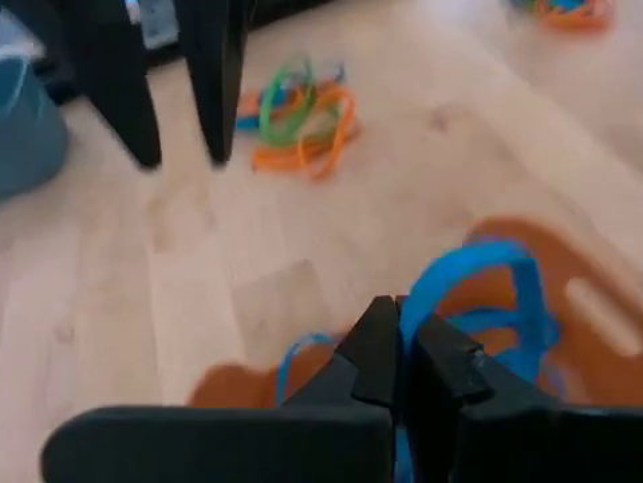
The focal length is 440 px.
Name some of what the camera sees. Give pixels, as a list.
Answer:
- orange basket (623, 334)
- blue rubber band (482, 290)

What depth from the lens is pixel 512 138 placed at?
26.5 cm

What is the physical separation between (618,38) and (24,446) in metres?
0.445

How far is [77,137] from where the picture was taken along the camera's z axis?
1.270 feet

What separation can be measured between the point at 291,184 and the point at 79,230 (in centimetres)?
15.2

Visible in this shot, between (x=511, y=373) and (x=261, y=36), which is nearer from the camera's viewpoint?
(x=511, y=373)

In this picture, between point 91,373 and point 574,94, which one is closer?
point 91,373

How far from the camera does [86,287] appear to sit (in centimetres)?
28.0

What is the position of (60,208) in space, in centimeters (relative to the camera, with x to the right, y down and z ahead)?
(-19.0, -2.4, 33.3)

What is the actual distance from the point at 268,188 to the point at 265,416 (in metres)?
0.264

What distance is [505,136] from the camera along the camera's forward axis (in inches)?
10.55

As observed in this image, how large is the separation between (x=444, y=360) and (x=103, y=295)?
0.252m

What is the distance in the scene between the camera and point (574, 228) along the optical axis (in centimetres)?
21.7

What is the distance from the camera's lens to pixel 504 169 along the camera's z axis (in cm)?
25.2

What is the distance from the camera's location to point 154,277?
271 millimetres

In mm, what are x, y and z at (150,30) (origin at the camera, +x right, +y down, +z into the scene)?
(-161, -200, 426)

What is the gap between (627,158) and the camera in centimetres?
23.4

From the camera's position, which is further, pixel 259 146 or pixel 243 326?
pixel 259 146
